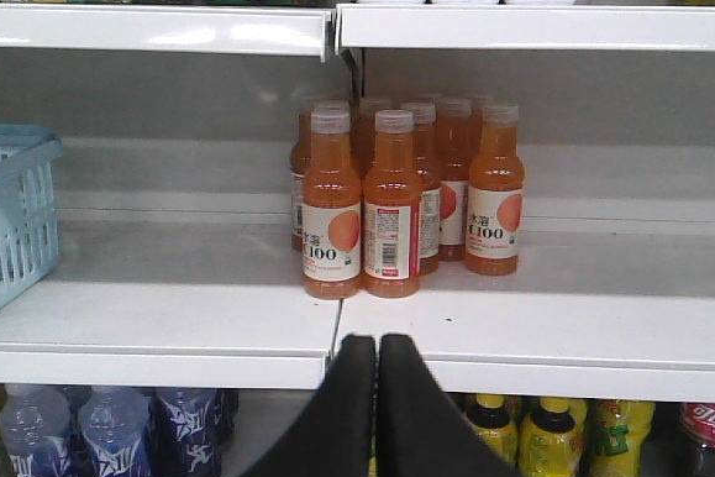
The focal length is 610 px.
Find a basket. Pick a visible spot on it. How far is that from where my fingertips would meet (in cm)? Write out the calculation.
Where the fingertips would meet: pixel (376, 379), depth ≈ 12.0 cm
Basket: pixel (21, 220), depth ≈ 63.9 cm
Ahead = object depth − fingertip depth = 63.9 − 12.0 = 51.9 cm
Right of the fingertips ≈ -36.7 cm
Down from the fingertips ≈ -3.7 cm
Total distance = √(ahead² + right² + down²) = √(51.9² + (-36.7)² + (-3.7)²) = 63.7 cm
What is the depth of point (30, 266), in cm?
66.5
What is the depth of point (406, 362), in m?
0.103
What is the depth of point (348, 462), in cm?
7.4
